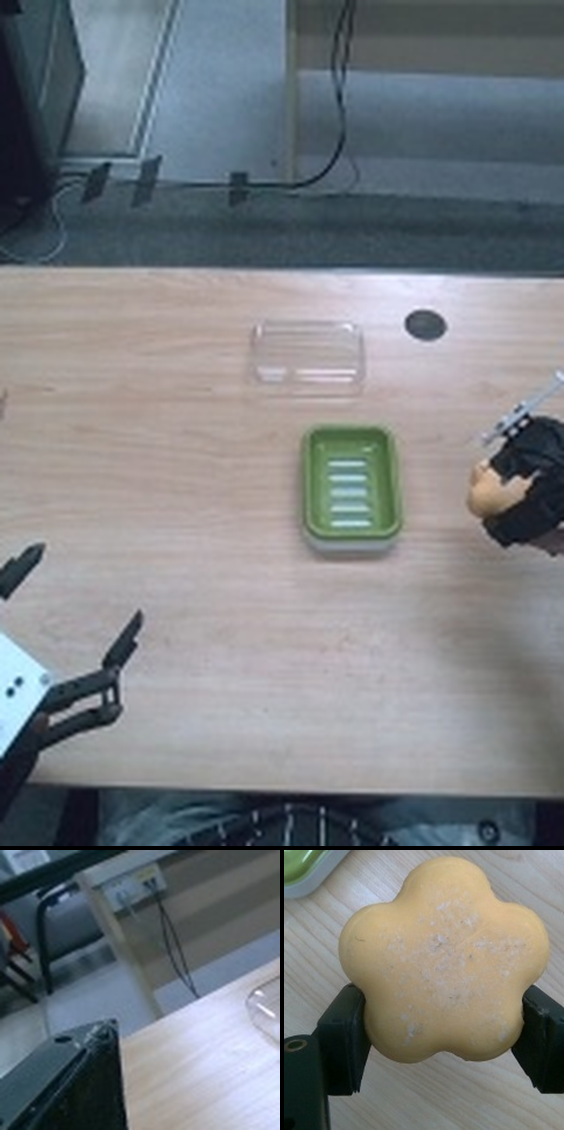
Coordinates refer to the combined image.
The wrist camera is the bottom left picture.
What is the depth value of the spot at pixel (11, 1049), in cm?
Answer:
268.4 cm
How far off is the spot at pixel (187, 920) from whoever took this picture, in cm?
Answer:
153.6 cm
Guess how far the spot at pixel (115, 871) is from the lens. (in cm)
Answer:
148.2 cm
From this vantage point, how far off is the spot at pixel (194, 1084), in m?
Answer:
0.461 m
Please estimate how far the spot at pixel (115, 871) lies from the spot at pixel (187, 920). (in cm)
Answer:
22.5 cm
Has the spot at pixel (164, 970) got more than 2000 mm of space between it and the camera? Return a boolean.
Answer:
false
